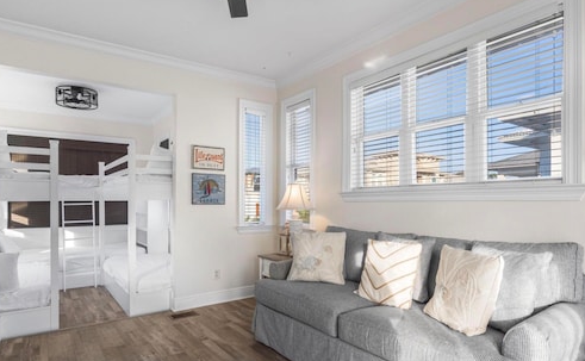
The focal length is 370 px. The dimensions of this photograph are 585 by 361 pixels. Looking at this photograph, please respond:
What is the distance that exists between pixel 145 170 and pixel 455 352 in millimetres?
3405

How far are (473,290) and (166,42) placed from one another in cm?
348

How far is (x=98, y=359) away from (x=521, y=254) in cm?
310

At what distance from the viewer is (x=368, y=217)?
11.9 ft

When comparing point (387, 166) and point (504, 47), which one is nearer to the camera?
point (504, 47)

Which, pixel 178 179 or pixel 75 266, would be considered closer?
pixel 178 179

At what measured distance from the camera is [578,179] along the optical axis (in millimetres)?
2205

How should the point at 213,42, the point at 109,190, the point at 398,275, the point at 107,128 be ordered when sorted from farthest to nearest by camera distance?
1. the point at 107,128
2. the point at 109,190
3. the point at 213,42
4. the point at 398,275

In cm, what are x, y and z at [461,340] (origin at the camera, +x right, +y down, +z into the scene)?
(88, 83, 194)

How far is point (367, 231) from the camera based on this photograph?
351 centimetres

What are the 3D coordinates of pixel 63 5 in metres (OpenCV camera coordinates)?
(-1.86, -1.42, 3.05)

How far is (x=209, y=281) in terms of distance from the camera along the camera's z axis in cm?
442

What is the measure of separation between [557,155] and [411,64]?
1.39m

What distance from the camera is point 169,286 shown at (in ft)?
13.8

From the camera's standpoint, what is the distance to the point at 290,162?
479 cm

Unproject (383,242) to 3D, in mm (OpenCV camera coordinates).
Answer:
(678, 464, 2804)

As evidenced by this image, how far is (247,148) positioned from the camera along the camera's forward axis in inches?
189

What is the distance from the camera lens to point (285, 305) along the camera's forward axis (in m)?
2.87

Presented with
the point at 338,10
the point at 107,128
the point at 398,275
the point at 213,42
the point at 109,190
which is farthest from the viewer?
the point at 107,128

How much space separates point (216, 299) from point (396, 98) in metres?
3.03

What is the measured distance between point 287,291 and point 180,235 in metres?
1.80

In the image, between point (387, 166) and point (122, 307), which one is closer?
point (387, 166)

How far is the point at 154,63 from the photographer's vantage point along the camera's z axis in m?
4.11
